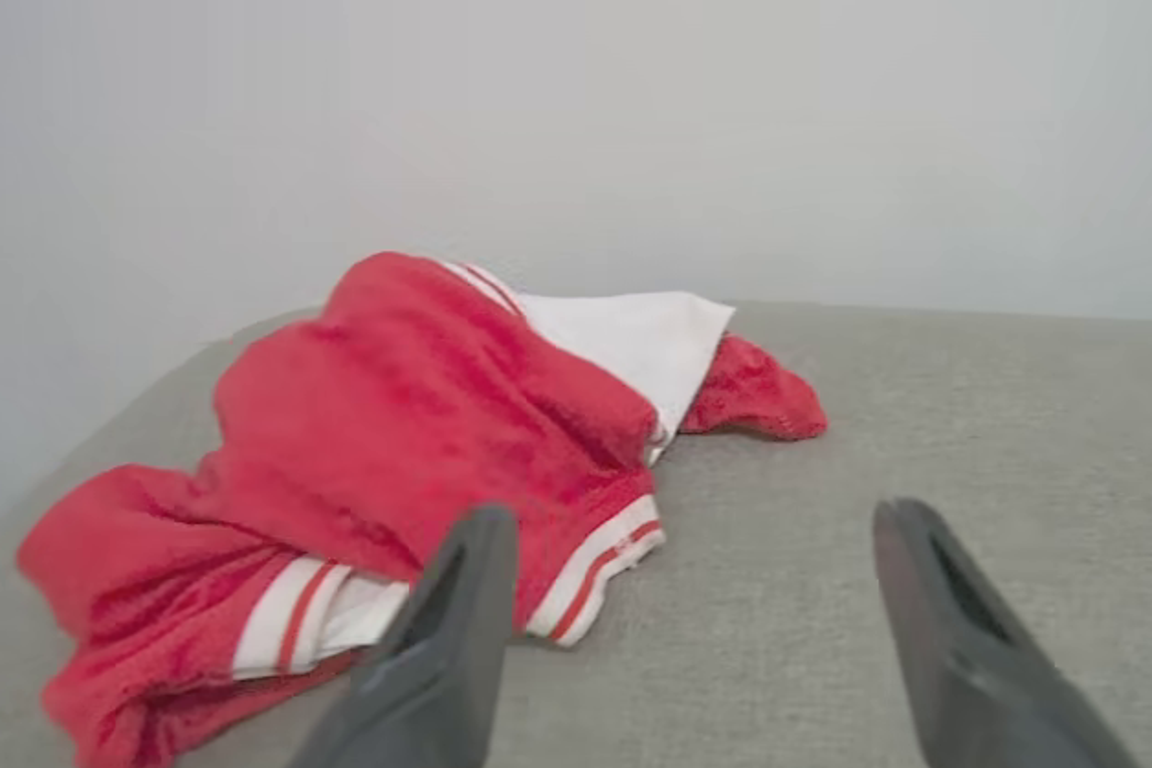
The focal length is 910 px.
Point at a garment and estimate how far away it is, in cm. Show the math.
Location: (461, 393)
Edge pixels: (79, 763), (663, 293)
Size in the image = √((663 - 79)² + (763 - 293)²) = 750 px
Real size ≈ 25.3 cm
Distance from the camera = focal length × real size / size in the image = 910 × 25.3 / 750 = 30.7 cm
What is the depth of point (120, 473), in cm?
29.5
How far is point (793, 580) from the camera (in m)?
0.30
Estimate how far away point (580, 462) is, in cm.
30.1
